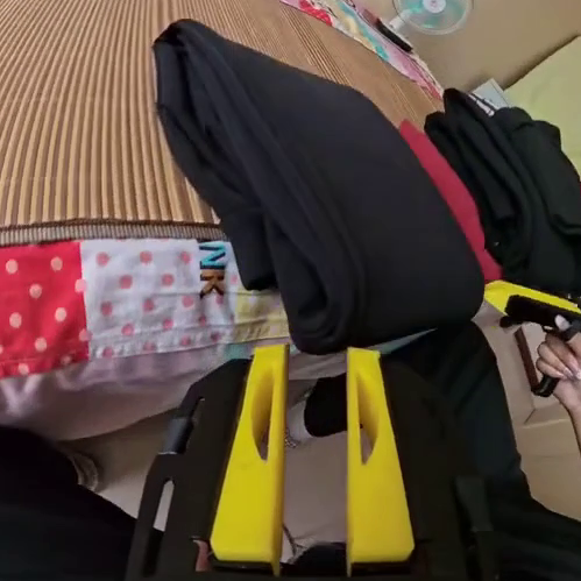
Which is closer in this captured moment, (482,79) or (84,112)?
(84,112)

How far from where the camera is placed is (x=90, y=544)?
0.171 metres

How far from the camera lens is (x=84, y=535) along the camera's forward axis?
0.578 feet

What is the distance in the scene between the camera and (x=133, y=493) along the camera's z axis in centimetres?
71.7

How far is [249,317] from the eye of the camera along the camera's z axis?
1.055 feet

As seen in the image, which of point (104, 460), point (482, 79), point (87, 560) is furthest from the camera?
point (482, 79)

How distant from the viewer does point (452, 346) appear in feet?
1.977

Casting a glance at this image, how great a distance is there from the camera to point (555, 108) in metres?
1.938

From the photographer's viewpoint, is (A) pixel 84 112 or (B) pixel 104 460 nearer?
(A) pixel 84 112

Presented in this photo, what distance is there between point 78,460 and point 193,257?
64.7 cm

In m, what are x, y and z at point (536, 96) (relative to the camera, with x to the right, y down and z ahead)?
(1.937, -1.741, 2.049)

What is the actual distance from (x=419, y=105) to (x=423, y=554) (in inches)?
53.29

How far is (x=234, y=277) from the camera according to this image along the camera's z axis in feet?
1.001

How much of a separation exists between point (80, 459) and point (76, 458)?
0.062 feet

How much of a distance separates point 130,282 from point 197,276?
0.058 meters

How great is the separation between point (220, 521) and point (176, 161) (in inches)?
12.40

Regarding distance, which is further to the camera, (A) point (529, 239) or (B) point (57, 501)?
(A) point (529, 239)

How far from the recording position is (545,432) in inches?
57.16

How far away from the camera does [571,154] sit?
6.188 feet

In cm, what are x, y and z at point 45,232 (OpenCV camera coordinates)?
(-18.1, -5.1, 21.1)

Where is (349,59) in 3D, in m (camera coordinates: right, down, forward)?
(0.158, -0.704, 0.874)

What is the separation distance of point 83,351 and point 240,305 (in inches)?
5.70

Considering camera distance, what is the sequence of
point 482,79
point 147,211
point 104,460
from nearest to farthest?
point 147,211
point 104,460
point 482,79
